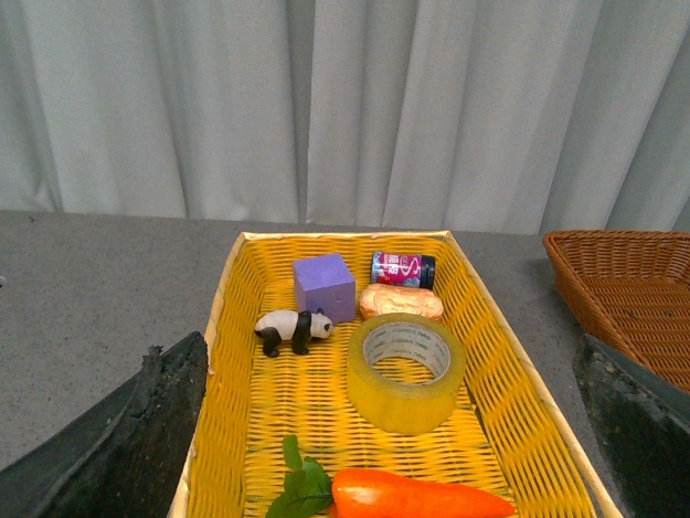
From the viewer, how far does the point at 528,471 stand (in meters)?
0.341

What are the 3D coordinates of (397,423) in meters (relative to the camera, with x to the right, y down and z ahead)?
(0.047, 0.145, 0.385)

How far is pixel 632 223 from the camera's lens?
0.740m

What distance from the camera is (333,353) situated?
47.5 cm

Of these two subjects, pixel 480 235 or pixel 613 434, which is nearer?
pixel 613 434

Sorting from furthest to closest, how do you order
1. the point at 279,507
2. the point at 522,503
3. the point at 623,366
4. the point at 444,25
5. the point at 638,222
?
the point at 638,222, the point at 444,25, the point at 522,503, the point at 279,507, the point at 623,366

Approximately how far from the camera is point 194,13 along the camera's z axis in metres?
0.571

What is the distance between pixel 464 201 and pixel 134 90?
0.516 metres

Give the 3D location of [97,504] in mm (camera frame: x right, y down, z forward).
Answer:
(-36, 35, 62)

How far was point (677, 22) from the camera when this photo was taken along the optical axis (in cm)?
57.0

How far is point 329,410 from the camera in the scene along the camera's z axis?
0.413m

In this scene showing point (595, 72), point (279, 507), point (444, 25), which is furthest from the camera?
point (595, 72)

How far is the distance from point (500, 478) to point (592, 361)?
1.052 feet

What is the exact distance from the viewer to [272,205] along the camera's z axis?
0.713 metres

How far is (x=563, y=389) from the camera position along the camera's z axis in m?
0.452

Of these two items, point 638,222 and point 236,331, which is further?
point 638,222

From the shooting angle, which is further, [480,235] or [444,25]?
[480,235]

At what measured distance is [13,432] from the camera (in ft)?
1.258

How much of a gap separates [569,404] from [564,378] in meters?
0.037

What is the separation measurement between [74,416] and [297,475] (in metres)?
0.239

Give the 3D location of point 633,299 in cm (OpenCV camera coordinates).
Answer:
(38.0, 5.4, 57.4)

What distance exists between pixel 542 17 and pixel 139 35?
1.725 feet

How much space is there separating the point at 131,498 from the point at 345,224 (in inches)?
26.33
